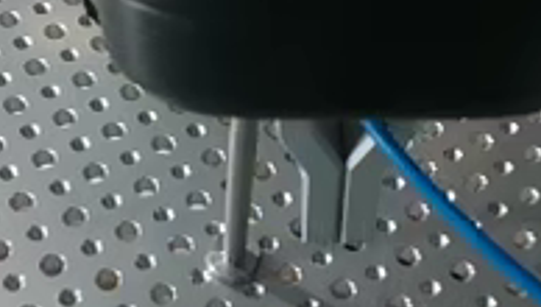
Of the upright post at [238, 196] and point [174, 129], the camera is farther from point [174, 129].
The z-distance from the camera to point [6, 274] is 0.292 m.
The depth of point [494, 202] is 0.322 m.
In this image, the depth of point [171, 238] is roughly 0.305 m.
A straight line from point [539, 210] to point [494, 202] would be 0.017 m long.
Point [62, 274] has a depth from the camera of 0.294 m.
Seen from the camera, point [422, 272] lies at a depth of 0.304 m.
Point [539, 210] sits 0.321 m from the camera.
